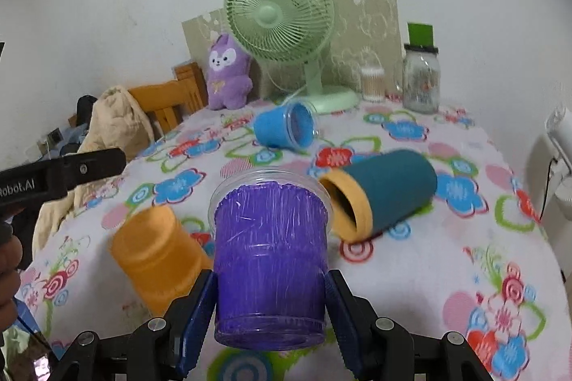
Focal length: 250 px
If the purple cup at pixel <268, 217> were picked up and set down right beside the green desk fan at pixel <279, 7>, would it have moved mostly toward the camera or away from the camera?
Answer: Away from the camera.
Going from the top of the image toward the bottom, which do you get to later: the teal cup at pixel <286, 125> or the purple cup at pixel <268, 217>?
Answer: The purple cup.
